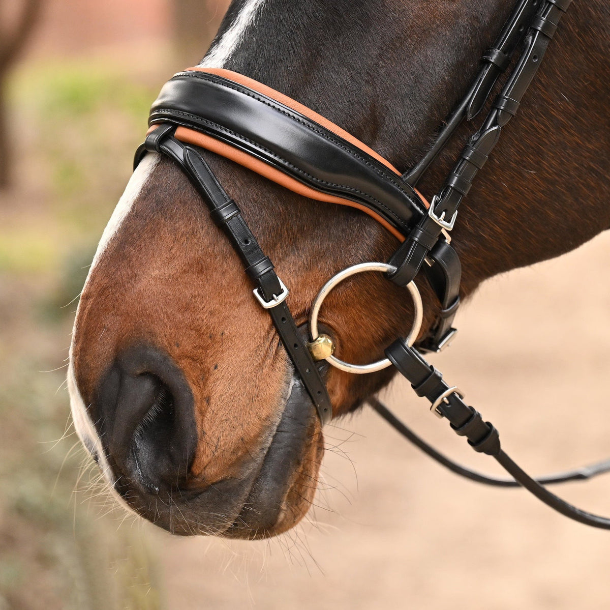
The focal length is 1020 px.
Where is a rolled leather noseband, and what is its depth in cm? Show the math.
Position in the image: (285, 145)
Endpoints: (165, 84), (424, 210)
Size in the image = sqrt((424 - 165)^2 + (210 - 84)^2) = 288 px
True size: about 19.5 cm
Depth = focal length * true size / size in the image = 1020 * 19.5 / 288 = 69.1 cm
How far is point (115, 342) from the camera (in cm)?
68.4
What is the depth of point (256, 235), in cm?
69.5
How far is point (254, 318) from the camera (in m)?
0.702
